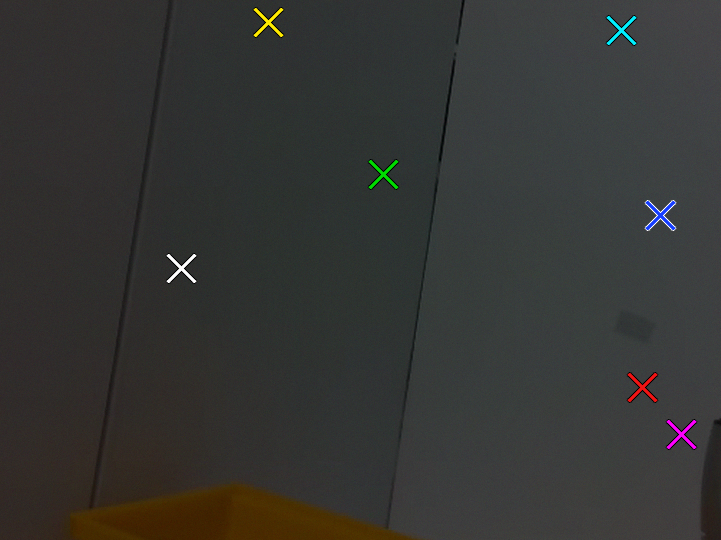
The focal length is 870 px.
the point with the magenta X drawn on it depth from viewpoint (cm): 73.7
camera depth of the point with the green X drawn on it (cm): 74.0
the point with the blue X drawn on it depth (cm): 75.8
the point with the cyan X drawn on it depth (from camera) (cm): 78.5
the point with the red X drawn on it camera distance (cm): 75.2
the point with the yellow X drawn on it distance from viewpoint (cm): 57.2
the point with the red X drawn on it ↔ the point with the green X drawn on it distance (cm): 28.4
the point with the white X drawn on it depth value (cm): 52.4
